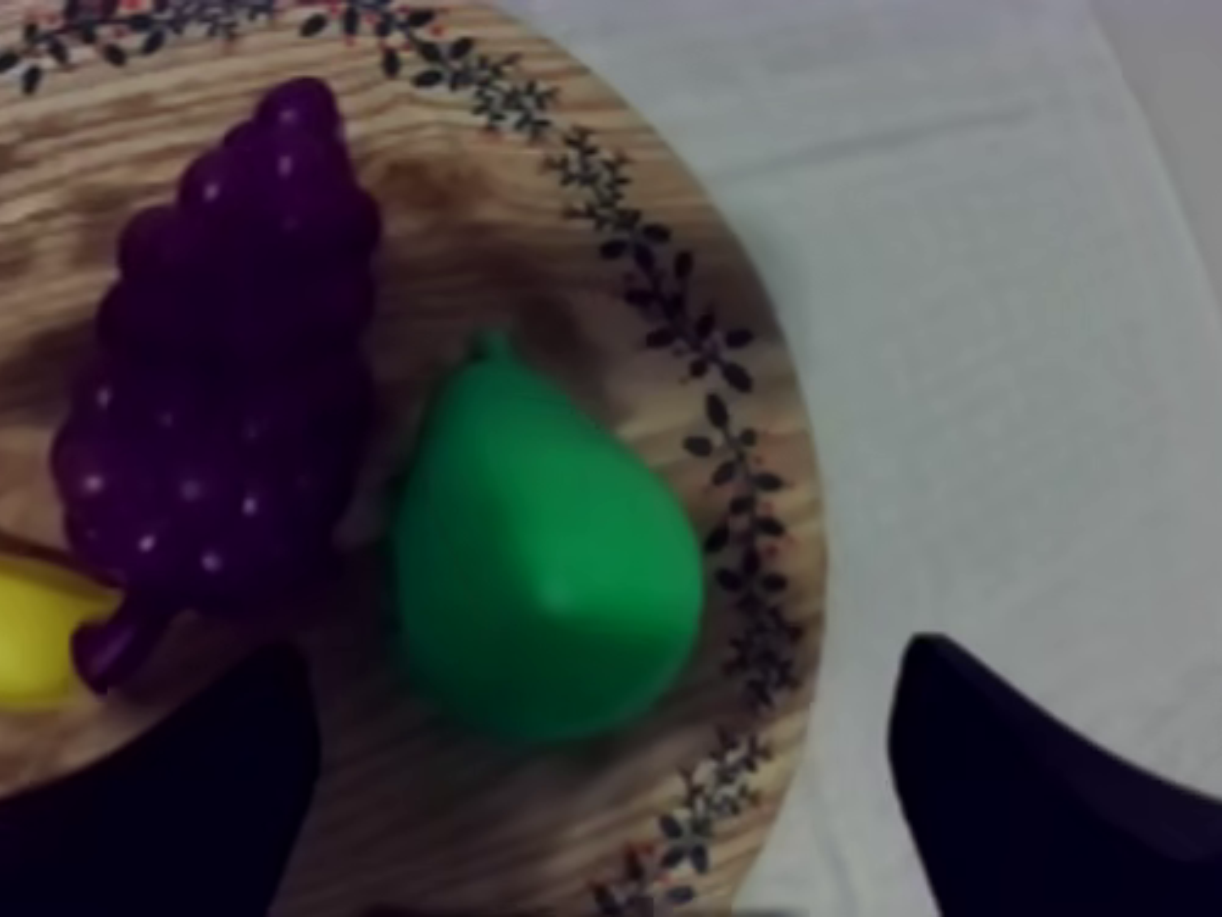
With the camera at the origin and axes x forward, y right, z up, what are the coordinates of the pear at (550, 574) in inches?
(6.4, -0.6, -0.8)
